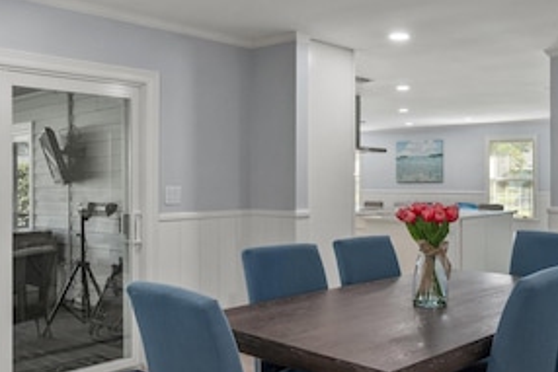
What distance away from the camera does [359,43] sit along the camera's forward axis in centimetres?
505

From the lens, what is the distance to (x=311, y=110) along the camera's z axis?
4918 mm

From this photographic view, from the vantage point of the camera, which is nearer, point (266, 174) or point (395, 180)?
point (266, 174)

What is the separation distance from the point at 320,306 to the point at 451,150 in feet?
31.5

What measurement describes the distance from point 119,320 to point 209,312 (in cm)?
302

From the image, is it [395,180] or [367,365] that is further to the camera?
[395,180]

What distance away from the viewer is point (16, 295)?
158 inches

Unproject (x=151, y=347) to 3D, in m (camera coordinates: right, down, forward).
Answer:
(-0.38, 0.49, 2.02)

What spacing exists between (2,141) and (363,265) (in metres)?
2.16

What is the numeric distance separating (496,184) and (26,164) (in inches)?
355

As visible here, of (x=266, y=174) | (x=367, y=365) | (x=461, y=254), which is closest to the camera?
(x=367, y=365)

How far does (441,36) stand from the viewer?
472 centimetres

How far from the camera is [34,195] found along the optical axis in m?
4.11

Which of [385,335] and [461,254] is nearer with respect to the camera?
[385,335]

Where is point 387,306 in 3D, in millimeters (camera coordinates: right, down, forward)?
(476, 524, 2785)

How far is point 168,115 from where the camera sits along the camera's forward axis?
15.2 feet

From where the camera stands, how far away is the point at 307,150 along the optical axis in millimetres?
4853

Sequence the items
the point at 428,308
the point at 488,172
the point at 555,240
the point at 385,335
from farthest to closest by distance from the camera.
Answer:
the point at 488,172 > the point at 555,240 > the point at 428,308 > the point at 385,335

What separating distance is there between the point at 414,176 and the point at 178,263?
841 centimetres

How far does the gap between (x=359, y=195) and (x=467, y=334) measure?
35.7 ft

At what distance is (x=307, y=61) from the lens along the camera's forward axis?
16.0ft

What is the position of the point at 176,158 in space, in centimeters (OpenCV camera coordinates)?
(-70, -19, 467)

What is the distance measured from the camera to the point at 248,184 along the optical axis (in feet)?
16.9
